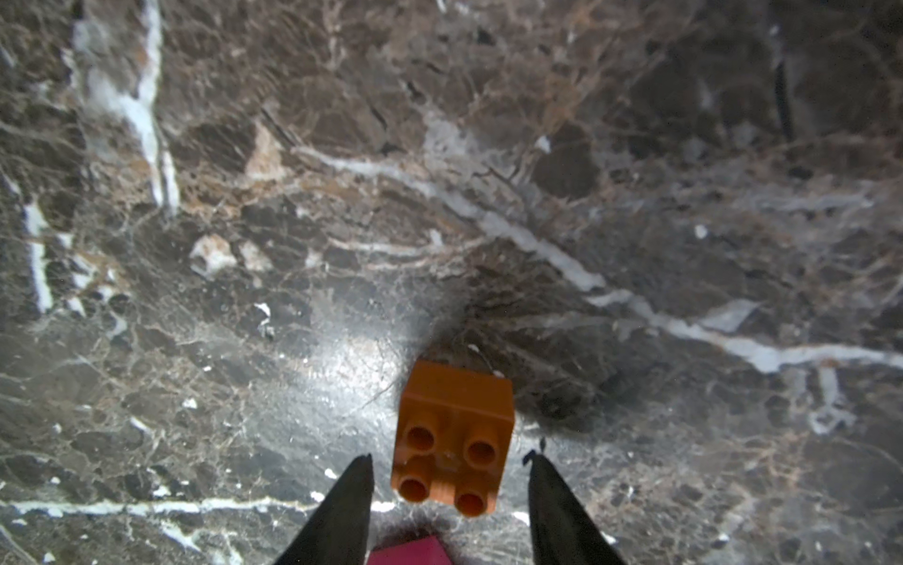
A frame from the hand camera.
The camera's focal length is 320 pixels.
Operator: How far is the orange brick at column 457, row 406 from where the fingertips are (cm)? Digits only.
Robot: 2.4
